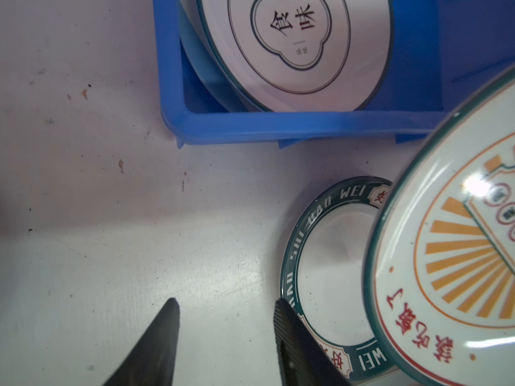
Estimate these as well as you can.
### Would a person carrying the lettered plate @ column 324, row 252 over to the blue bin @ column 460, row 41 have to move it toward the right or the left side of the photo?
right

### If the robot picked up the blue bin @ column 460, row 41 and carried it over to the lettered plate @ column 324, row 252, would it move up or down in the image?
down

